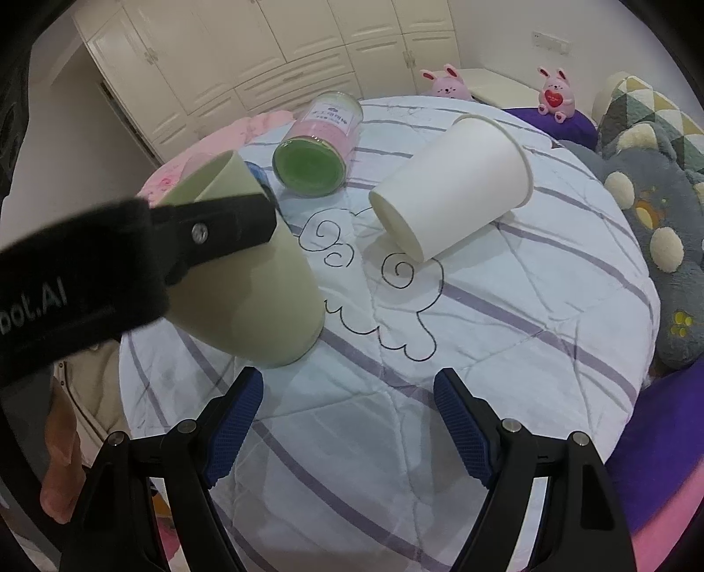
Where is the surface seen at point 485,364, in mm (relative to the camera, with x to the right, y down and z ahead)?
(68, 31, 119)

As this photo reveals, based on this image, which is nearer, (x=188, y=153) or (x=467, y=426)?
(x=467, y=426)

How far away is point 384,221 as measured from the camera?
0.165m

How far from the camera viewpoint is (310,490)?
10.8 centimetres

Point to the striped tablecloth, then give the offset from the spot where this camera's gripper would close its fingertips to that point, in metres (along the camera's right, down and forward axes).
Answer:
(506, 343), offset (0.080, -0.015, -0.009)

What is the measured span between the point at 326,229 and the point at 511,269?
0.441 ft

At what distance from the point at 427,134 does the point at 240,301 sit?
0.870 feet

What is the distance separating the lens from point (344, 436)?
12.1 cm

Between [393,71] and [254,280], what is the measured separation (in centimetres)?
200.8

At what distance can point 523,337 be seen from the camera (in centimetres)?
11.8

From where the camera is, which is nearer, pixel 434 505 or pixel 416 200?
pixel 434 505

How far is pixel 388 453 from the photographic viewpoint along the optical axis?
0.111m

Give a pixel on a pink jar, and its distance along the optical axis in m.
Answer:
(321, 145), 0.189 m

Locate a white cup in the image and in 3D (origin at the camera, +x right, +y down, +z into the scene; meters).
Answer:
(453, 194), at (0.055, -0.055, 0.125)

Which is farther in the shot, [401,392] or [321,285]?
[321,285]

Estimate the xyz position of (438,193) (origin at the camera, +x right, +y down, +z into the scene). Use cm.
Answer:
(4.7, -5.5, 12.5)

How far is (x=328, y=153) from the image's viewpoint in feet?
0.635

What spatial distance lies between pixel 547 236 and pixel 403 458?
0.162m

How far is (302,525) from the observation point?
0.321ft

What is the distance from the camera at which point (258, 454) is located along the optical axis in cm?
12.6
